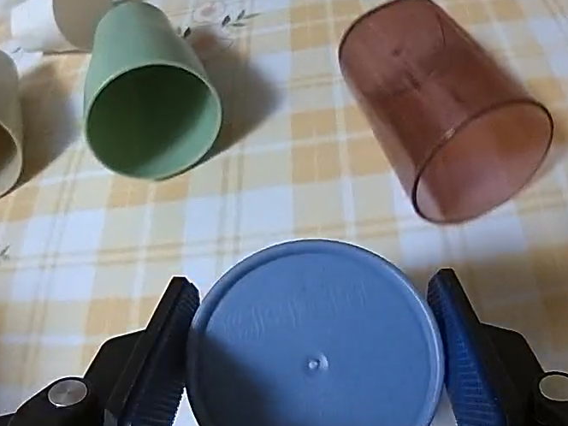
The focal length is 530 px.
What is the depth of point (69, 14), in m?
0.345
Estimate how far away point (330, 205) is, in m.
0.254
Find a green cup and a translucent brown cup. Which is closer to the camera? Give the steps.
Green cup: at (149, 102), depth ≈ 31.3 cm
Translucent brown cup: at (425, 102), depth ≈ 20.2 cm
Compare the depths: 20.2 < 31.3
Closer to the camera: translucent brown cup
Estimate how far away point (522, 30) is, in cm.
30.6
